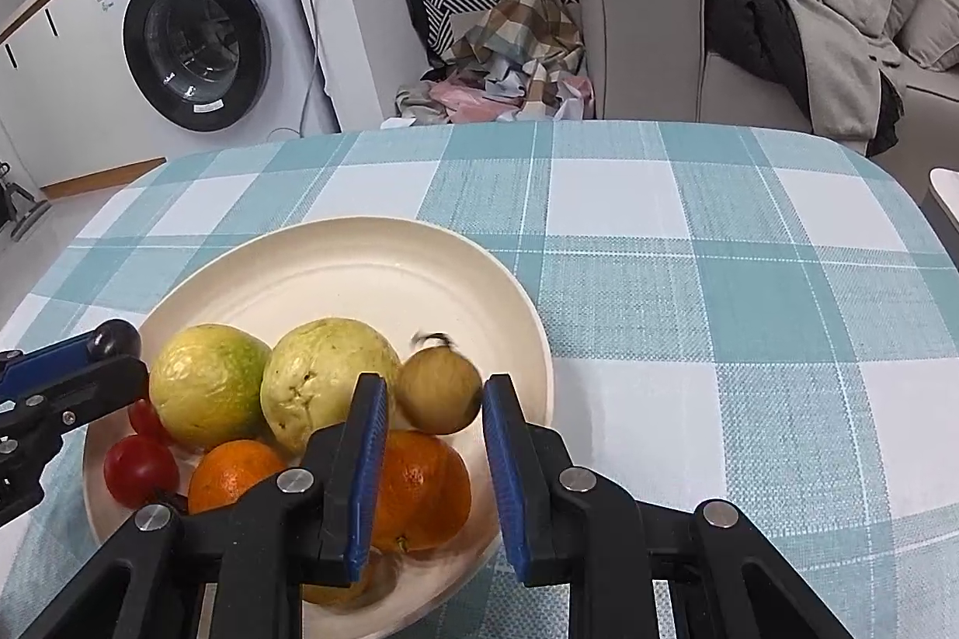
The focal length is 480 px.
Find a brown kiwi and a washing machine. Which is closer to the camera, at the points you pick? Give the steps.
Brown kiwi: pixel (438, 388), depth ≈ 11.6 cm
Washing machine: pixel (193, 41), depth ≈ 118.2 cm
Comparison: 11.6 < 118.2
Closer: brown kiwi
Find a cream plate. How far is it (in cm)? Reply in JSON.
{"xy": [349, 265], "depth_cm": 23.4}
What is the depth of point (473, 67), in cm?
138.1
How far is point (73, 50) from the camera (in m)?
1.160
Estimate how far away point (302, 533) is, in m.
0.070
